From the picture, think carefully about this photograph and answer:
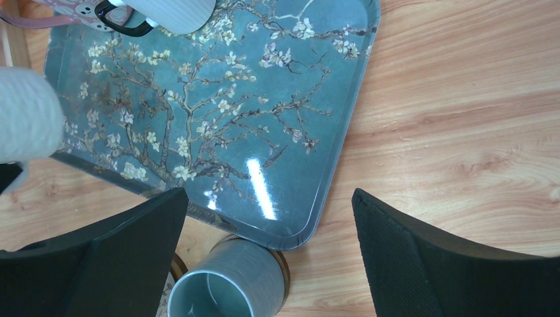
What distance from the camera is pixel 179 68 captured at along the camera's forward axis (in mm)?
364

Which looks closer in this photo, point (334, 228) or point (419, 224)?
point (419, 224)

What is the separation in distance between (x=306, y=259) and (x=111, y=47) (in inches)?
15.24

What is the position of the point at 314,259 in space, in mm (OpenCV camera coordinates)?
(42, 118, 327)

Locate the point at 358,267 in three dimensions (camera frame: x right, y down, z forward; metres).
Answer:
(0.090, 0.123, 0.313)

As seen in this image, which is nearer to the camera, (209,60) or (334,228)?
(334,228)

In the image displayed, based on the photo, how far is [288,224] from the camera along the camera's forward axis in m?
0.331

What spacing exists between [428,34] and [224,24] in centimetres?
23.0

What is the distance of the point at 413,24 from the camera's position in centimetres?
29.1

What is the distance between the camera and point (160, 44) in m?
0.372

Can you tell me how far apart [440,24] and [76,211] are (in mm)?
539

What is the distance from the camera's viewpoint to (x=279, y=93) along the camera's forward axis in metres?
0.328

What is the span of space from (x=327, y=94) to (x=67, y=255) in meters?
0.285

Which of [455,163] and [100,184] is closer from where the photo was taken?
[455,163]

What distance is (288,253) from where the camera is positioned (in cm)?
33.6

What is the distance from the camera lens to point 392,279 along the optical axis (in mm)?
98

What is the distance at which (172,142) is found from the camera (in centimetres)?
37.0
